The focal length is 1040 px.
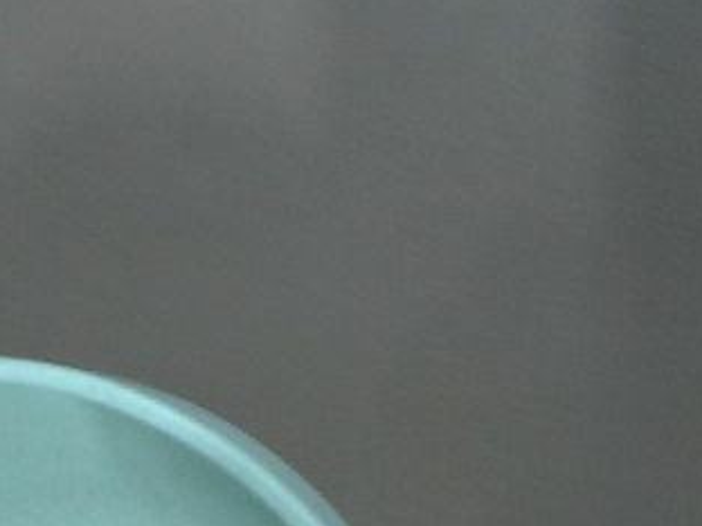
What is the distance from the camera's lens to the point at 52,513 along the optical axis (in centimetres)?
22.1

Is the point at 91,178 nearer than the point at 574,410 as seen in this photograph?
No

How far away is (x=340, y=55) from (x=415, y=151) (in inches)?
1.11

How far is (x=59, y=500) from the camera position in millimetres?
221

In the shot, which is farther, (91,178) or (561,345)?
(91,178)

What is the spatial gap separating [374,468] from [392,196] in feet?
0.204

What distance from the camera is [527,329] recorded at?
0.755 feet

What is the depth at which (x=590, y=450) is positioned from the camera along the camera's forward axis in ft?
0.748

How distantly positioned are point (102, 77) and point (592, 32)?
0.377ft

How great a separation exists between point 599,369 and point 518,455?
26 millimetres

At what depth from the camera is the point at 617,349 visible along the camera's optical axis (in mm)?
226

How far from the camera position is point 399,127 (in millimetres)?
235

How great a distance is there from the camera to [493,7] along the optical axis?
230 millimetres

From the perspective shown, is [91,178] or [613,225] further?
[91,178]

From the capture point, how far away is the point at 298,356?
9.48 inches

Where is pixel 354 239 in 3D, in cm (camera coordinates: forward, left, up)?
(23.7, -0.1, 0.5)

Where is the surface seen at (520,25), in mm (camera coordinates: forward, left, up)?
(229, -38, 53)

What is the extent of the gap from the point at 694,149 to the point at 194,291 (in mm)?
117

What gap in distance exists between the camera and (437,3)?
23.2 centimetres

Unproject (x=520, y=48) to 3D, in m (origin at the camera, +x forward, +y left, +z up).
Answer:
(0.229, -0.038, 0.048)
